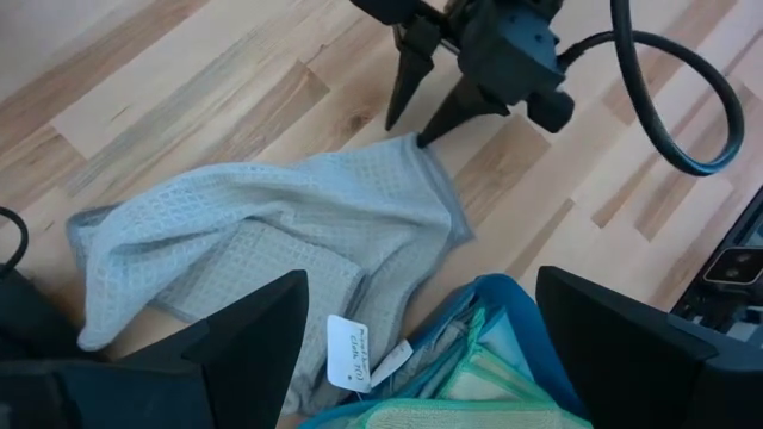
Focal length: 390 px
Input: How far is the teal bin seen at [501, 299] from the end effector fingertips?
(A) 4.7 centimetres
(B) 9.6 centimetres
(C) 19.8 centimetres
(D) 2.3 centimetres
Output: C
Input: Align with the crumpled pale grey towel seen at [264, 240]: left or right?
(A) left
(B) right
Output: A
Input: How far should the end effector advance along its axis to be level with the crumpled pale grey towel seen at [264, 240]?
(A) 9.3 centimetres
(B) 17.7 centimetres
Output: B
